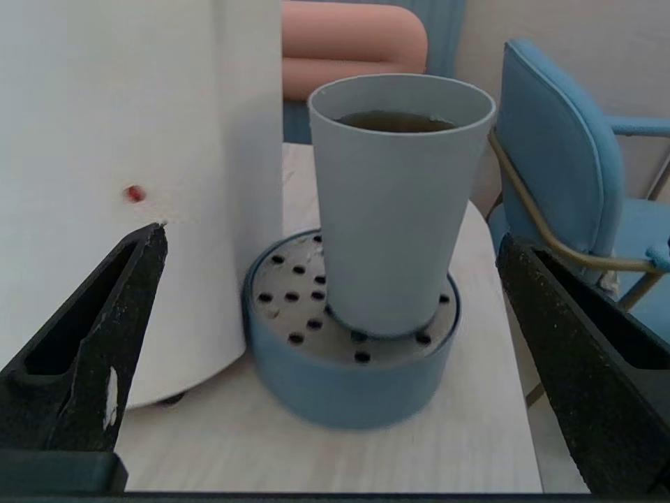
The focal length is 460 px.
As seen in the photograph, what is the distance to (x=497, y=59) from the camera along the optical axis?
3.724 feet

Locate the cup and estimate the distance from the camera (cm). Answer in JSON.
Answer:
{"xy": [394, 209], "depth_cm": 20.4}

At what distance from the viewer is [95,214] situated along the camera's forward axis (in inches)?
7.23

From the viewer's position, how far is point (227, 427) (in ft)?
0.860

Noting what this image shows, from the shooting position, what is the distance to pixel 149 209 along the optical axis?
19.1cm

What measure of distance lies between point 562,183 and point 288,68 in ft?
2.153

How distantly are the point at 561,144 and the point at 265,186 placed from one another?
0.573 metres

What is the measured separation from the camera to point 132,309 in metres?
0.108

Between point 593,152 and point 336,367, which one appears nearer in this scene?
point 336,367

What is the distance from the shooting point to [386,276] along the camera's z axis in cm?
23.1

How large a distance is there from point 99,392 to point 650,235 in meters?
1.285

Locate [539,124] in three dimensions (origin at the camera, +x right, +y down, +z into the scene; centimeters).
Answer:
(30.9, -19.3, 73.0)

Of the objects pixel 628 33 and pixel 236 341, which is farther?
pixel 628 33

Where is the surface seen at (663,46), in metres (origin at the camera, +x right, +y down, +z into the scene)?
(0.726, -0.456, 1.095)

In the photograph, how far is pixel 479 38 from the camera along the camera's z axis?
3.644 feet

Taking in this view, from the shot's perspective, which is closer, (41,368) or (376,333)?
(41,368)

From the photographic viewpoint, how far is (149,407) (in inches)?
10.65

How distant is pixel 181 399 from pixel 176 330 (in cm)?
6.4
